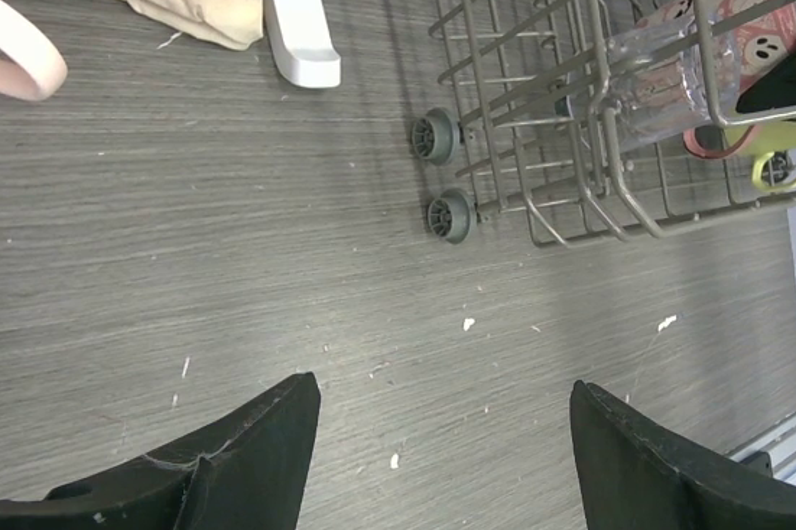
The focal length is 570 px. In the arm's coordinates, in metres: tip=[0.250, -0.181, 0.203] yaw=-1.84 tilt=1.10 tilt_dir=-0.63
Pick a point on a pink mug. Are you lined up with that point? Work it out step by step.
Pink mug: at (32, 75)
Where the gripper would land if it went straight down: (242, 382)
Error right in the image ≈ -0.098 m
Error up in the image ≈ 0.108 m
Image right, in the arm's axes = (cos(yaw), sin(yaw)) = (cos(-1.84), sin(-1.84)) = (-0.266, -0.964)
Image up, in the arm's axes = (-sin(yaw), cos(yaw)) = (0.964, -0.266)
Move = error right · image right + error up · image up = -0.098 · (-0.266, -0.964) + 0.108 · (0.964, -0.266) = (0.130, 0.066) m
Target = tip + move = (0.250, -0.181) + (0.130, 0.066) = (0.380, -0.115) m
Length of the move = √(0.130² + 0.066²) = 0.146 m
Lined up (within 0.02 m)? 0.146 ≥ 0.02, so no
